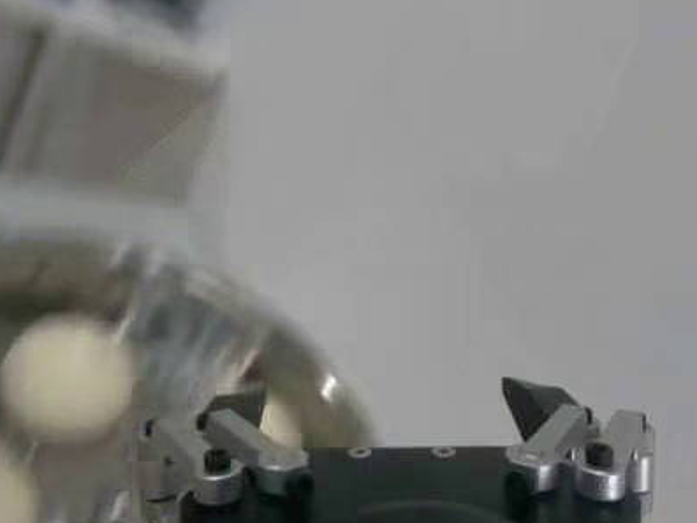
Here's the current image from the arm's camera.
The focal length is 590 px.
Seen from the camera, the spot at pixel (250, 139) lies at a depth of 827 millimetres.
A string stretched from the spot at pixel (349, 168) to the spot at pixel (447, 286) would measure 202 millimetres.
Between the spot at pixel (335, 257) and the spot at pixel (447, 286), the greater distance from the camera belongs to the spot at pixel (335, 257).
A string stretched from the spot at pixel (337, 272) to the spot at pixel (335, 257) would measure 17 millimetres.
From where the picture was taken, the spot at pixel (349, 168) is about 696 millimetres away.
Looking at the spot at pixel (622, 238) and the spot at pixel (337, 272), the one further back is the spot at pixel (337, 272).
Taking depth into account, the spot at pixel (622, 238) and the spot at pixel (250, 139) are 529 millimetres apart.
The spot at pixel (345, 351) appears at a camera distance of 666 millimetres.
